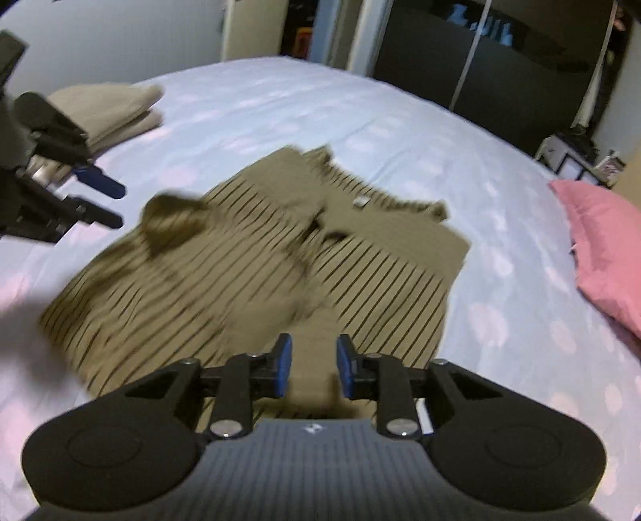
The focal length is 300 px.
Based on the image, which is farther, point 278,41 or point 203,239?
point 278,41

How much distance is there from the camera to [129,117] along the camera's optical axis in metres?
0.412

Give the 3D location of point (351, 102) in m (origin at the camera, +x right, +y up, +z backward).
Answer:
(0.093, 0.490, -0.787)

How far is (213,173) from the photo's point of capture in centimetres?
41.1

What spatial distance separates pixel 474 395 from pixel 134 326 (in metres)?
0.235

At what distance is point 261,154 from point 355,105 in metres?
0.460

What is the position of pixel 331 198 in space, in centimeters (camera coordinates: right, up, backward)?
(1.6, 10.0, -41.3)

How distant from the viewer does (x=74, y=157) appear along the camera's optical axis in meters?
0.163

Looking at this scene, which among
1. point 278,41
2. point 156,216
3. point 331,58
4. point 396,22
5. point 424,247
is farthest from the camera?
point 331,58

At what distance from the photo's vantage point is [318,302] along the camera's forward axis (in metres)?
0.260

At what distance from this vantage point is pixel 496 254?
0.426 metres

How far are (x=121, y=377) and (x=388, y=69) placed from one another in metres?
2.197

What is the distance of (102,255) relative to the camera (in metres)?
0.237

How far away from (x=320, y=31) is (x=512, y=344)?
3.339m

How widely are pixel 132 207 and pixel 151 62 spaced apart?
67.18 inches

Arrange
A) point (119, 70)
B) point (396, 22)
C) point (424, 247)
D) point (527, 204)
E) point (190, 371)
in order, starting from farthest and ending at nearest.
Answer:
point (396, 22), point (119, 70), point (527, 204), point (424, 247), point (190, 371)

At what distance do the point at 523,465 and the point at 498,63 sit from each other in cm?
207.7

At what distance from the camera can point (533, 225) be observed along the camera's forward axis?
54.3cm

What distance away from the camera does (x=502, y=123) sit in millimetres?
1463

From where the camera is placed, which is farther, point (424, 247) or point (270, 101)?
point (270, 101)

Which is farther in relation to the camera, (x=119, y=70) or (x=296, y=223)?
(x=119, y=70)

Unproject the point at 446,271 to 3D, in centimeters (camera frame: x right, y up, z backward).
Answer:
(14.4, -0.2, -32.0)

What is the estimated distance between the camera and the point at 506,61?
4.046 feet
